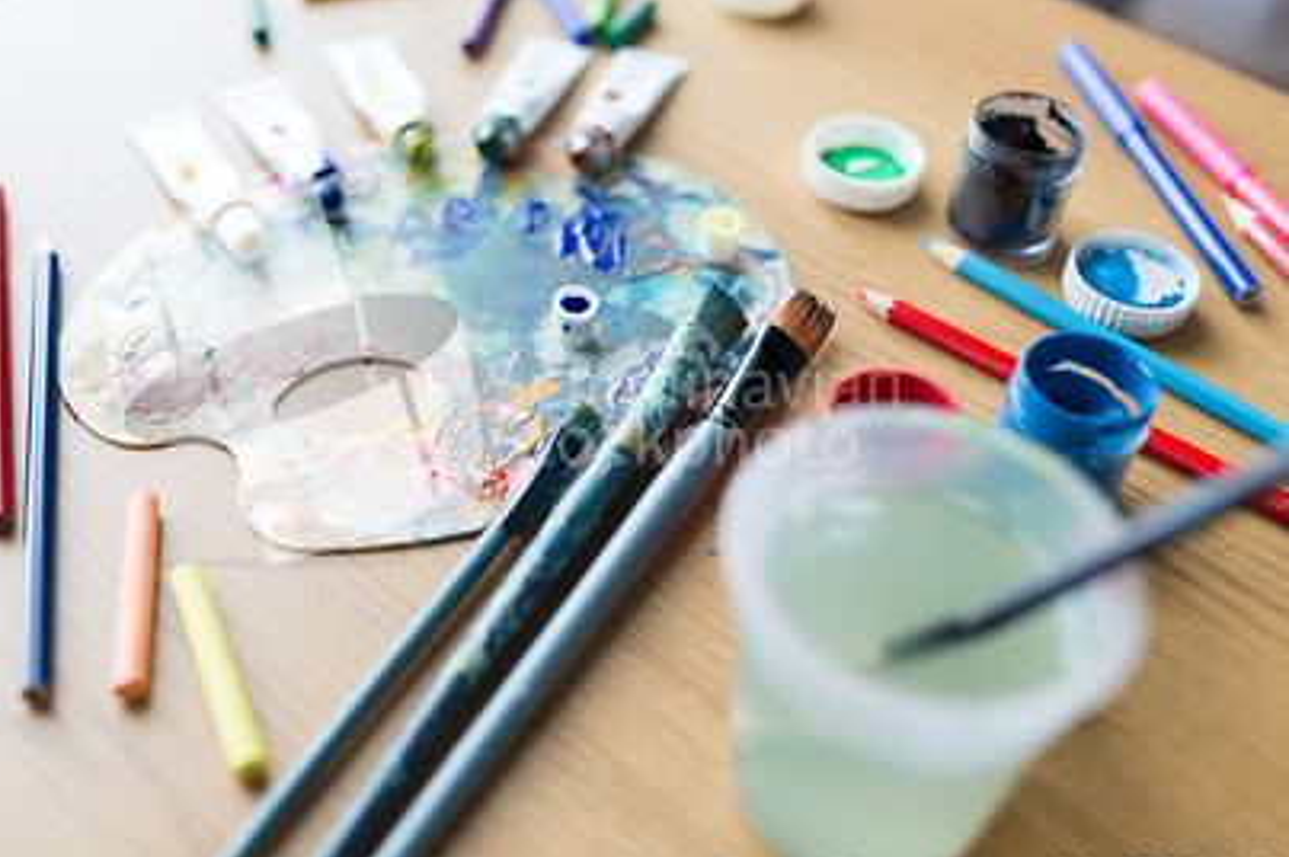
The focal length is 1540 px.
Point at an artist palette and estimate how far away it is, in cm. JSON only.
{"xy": [401, 311], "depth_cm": 51.3}
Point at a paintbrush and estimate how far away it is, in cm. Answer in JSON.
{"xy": [401, 657], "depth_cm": 40.7}
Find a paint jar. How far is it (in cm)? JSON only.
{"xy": [877, 580], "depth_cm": 34.2}
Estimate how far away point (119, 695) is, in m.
0.41
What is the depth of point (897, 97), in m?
0.60
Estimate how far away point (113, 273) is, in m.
0.53
